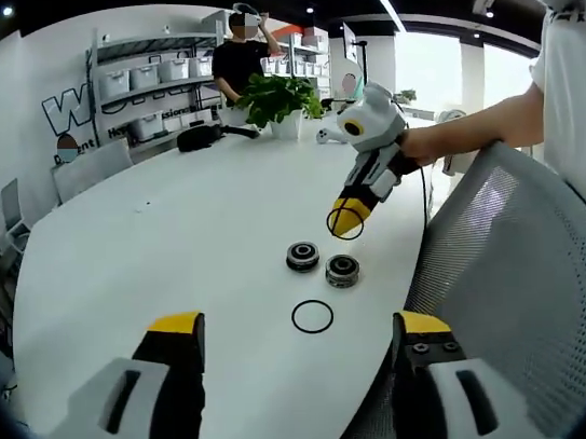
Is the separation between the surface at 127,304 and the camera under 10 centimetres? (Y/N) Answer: N.
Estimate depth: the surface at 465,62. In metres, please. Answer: 3.128 metres.
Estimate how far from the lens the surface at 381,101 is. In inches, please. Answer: 9.1 inches.
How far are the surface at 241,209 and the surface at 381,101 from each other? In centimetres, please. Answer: 31.5 centimetres.
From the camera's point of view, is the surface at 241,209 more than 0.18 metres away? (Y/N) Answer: Y.
